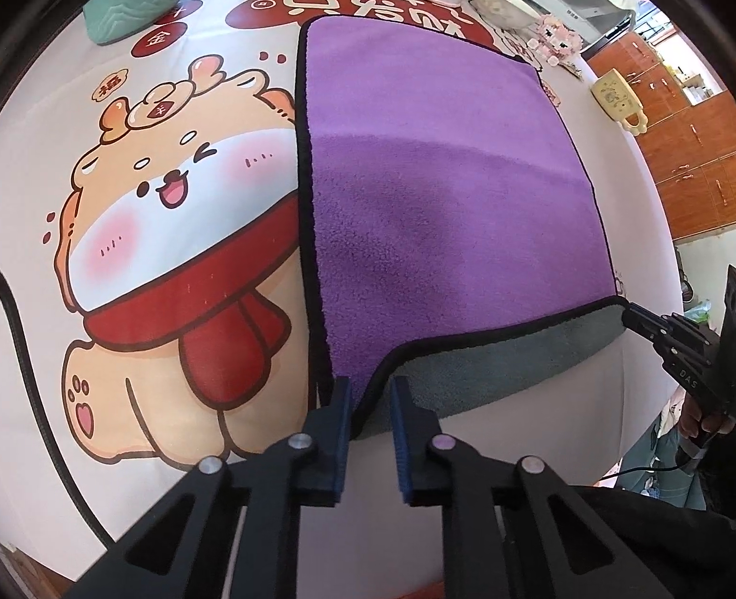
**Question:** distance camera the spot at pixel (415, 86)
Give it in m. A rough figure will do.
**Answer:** About 0.18 m.

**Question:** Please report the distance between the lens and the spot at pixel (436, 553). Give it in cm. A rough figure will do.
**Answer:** Depth: 14 cm.

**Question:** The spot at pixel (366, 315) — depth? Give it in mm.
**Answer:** The camera is 141 mm from the spot at pixel (366, 315).

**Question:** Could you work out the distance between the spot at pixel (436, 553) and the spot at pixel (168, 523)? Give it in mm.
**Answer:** 178 mm or so.

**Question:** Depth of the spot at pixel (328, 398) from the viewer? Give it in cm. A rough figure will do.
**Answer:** The spot at pixel (328, 398) sits about 13 cm away.

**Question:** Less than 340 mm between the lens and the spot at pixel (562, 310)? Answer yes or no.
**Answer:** yes

